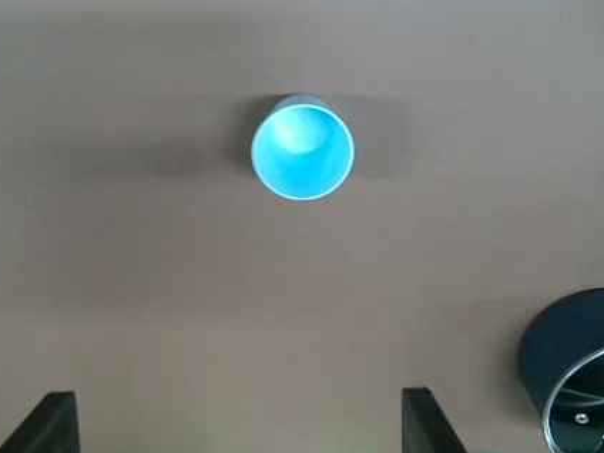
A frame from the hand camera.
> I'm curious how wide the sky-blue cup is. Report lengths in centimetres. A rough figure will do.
8
